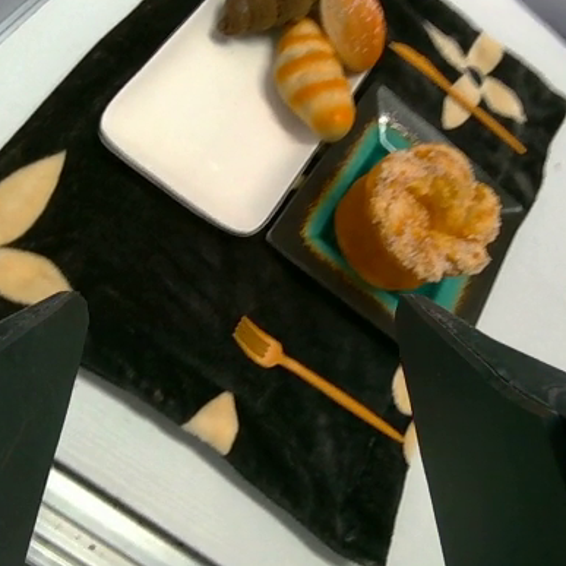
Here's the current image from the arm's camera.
[INFO] lateral correction for the bread located at column 310, row 81: Right
[INFO] required lateral move for the plain white rectangular plate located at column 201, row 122: Left
[INFO] the bread located at column 310, row 81 camera depth: 48 cm
